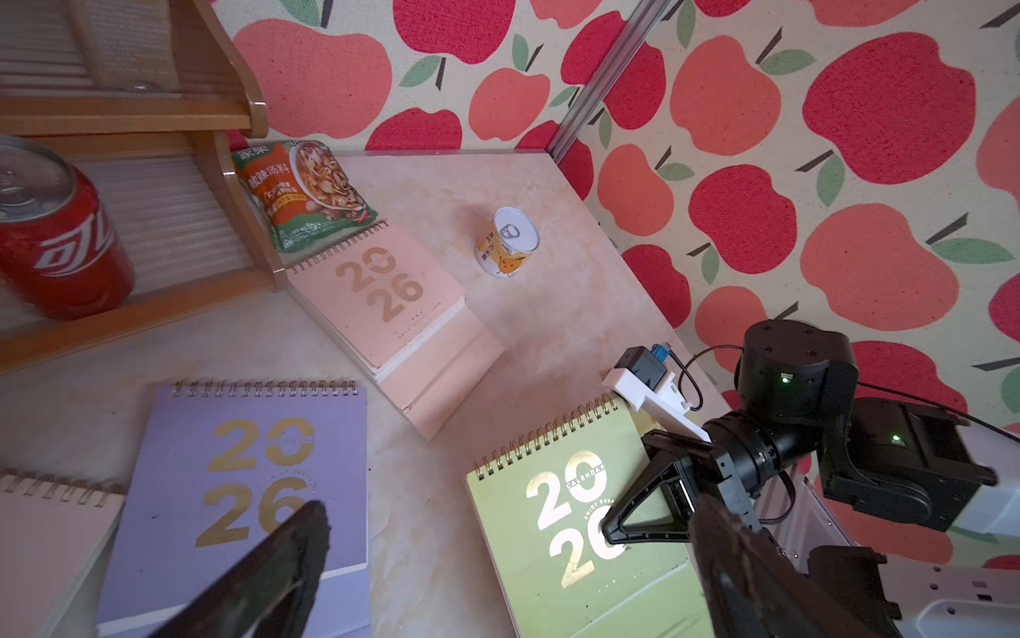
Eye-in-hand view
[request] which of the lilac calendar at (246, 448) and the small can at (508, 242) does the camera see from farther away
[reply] the small can
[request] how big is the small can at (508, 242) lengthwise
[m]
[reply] 0.094 meters
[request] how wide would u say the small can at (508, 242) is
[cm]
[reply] 6.3 centimeters
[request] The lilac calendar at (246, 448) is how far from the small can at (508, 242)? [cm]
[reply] 34.0 centimeters
